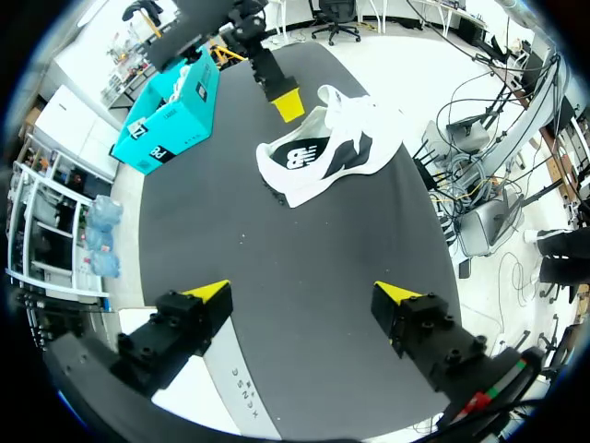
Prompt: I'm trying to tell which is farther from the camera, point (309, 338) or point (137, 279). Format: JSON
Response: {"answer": "point (137, 279)"}

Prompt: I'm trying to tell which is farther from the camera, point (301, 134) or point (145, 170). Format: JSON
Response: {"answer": "point (145, 170)"}

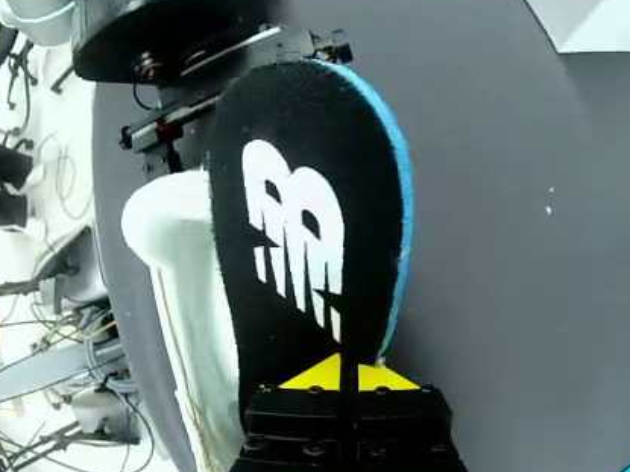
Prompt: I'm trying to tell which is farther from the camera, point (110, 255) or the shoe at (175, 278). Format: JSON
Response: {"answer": "point (110, 255)"}

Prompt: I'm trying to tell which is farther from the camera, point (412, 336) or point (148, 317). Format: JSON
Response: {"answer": "point (148, 317)"}

